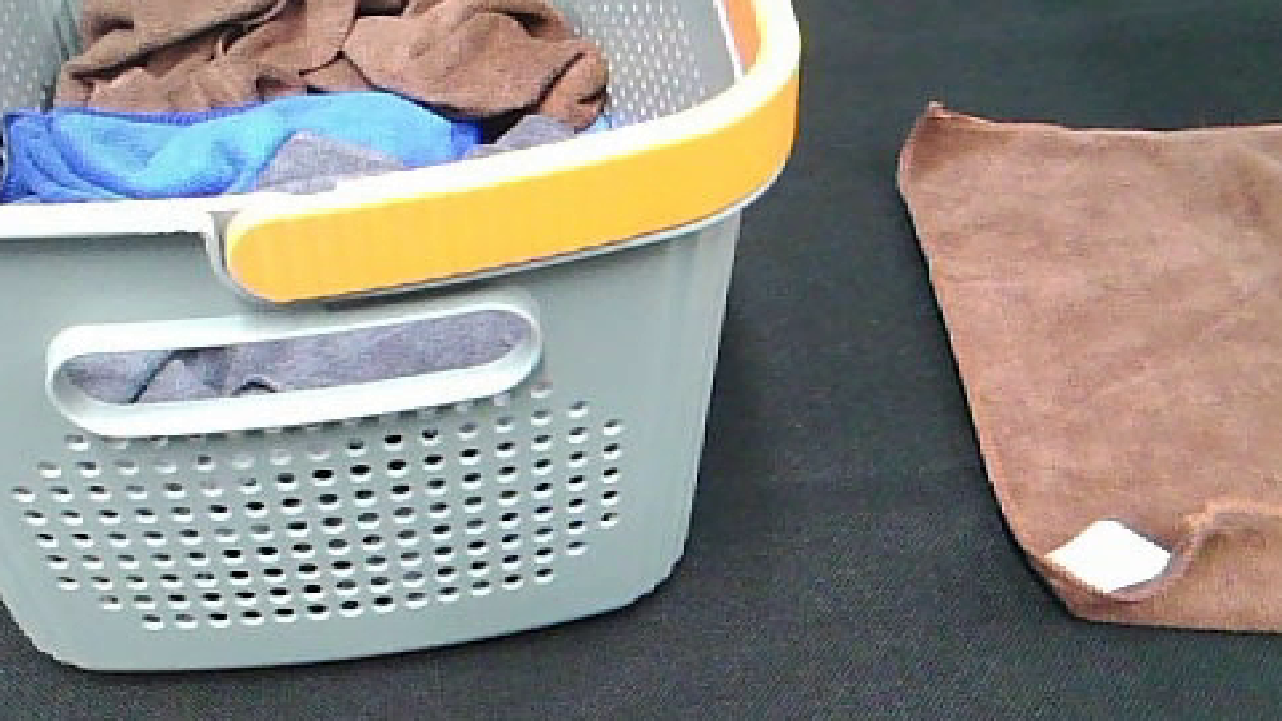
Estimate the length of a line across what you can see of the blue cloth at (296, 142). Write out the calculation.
Actual size ~ 17.9 cm
Opposite edges: (7, 158), (476, 133)
Size in the image = sqrt((476 - 7)**2 + (158 - 133)**2) = 470 px
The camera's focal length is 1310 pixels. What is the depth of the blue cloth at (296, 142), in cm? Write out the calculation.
Depth = focal length * actual size / size in the image = 1310 * 17.9 / 470 = 49.9 cm
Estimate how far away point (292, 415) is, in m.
0.34
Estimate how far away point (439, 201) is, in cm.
28.6
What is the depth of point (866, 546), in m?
0.46
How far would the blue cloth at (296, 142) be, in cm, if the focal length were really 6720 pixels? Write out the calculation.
Depth = focal length * actual size / size in the image = 6720 * 17.9 / 470 = 255.9 cm
